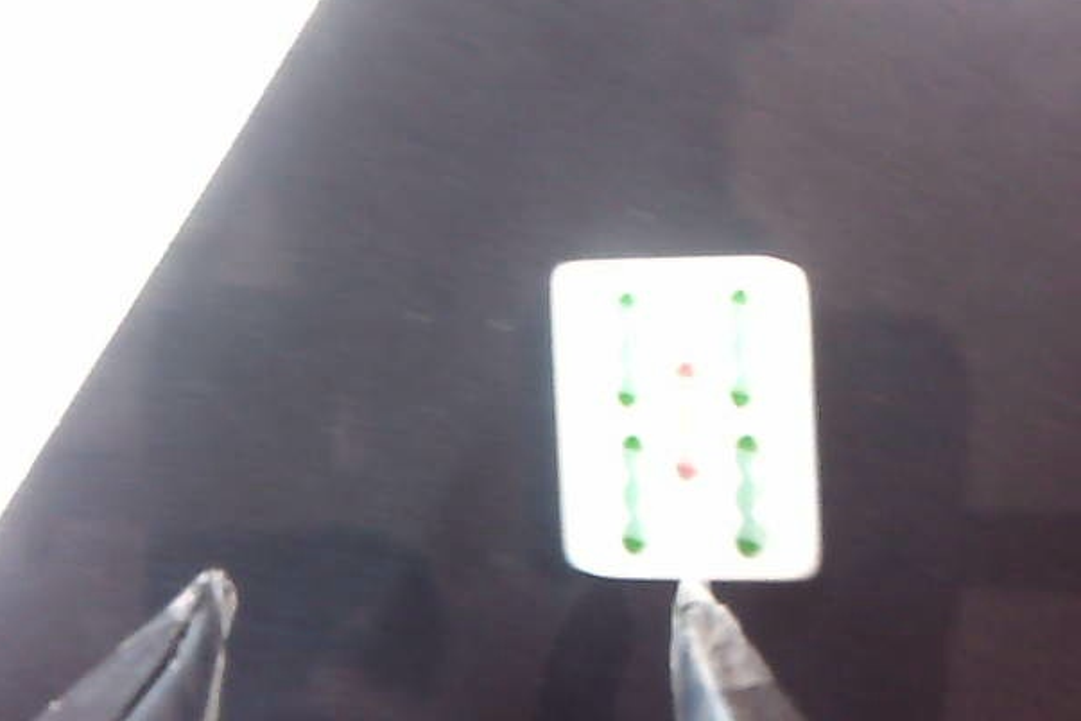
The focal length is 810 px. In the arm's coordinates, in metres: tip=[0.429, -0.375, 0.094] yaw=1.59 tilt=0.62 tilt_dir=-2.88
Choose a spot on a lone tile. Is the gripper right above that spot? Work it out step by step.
Lone tile: pixel (687, 416)
Going straight down, the gripper lands at: (512, 538)
Offset right in the picture ≈ 0.028 m
Offset up in the picture ≈ 0.022 m
Picture right, in the arm's axes = (cos(yaw), sin(yaw)) = (cos(1.59), sin(1.59)) = (-0.019, 1.000)
Picture up, in the arm's axes = (-sin(yaw), cos(yaw)) = (-1.000, -0.019)
Move = offset right * picture right + offset up * picture up = 0.028 * (-0.019, 1.000) + 0.022 * (-1.000, -0.019) = (-0.023, 0.028) m
Goal = tip + move = (0.429, -0.375) + (-0.023, 0.028) = (0.406, -0.347) m
Distance to move = sqrt((-0.023)^2 + 0.028^2) = 0.036 m
Lined up (within 0.02 m)? 0.036 >= 0.02, so no
